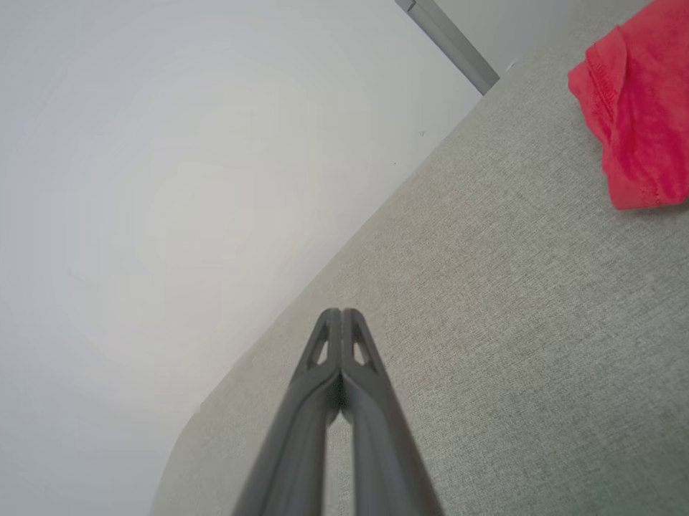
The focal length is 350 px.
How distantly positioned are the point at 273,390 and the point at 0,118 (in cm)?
47.3

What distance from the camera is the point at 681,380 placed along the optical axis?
0.13m

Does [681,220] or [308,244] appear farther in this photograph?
[308,244]

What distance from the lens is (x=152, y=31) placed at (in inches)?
16.47

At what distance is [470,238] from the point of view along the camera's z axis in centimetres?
25.4

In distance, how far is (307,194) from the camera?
20.69 inches

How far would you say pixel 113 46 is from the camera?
41.2cm

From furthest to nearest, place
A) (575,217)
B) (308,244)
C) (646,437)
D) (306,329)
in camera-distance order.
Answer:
1. (308,244)
2. (306,329)
3. (575,217)
4. (646,437)

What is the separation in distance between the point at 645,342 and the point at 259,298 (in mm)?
516

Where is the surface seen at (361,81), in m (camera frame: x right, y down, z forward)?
(0.023, -0.242, 0.482)

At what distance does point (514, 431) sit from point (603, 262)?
0.301 feet

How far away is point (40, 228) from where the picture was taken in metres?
0.48

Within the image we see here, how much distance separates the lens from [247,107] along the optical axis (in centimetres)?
46.8

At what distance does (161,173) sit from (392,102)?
0.34 meters

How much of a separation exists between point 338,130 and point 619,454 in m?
0.46

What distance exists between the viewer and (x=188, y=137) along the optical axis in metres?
0.47

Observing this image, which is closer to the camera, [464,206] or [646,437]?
[646,437]

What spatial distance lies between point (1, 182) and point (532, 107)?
622 mm

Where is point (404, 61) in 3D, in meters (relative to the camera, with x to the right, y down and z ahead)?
(0.082, -0.271, 0.485)

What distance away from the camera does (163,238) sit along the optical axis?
520 millimetres

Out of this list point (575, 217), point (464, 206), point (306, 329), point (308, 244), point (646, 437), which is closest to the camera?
point (646, 437)

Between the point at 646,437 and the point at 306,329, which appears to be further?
the point at 306,329

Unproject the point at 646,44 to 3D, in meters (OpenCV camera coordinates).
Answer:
(0.148, -0.105, 0.168)
